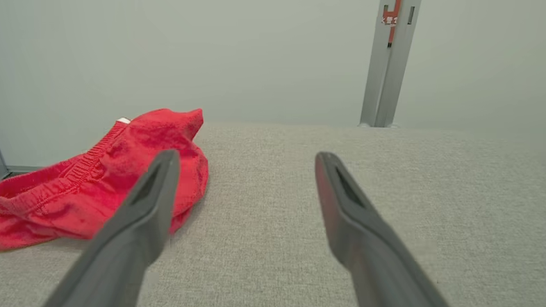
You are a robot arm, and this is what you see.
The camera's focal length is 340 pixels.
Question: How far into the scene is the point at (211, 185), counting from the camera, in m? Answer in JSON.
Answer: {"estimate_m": 0.349}

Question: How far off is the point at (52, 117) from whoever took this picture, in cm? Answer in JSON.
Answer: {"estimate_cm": 80.4}

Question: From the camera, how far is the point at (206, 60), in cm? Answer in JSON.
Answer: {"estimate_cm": 74.2}

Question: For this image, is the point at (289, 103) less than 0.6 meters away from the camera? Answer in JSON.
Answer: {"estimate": false}

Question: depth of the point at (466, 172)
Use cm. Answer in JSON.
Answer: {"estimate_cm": 38.8}

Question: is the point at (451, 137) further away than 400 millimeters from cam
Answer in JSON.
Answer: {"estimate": true}

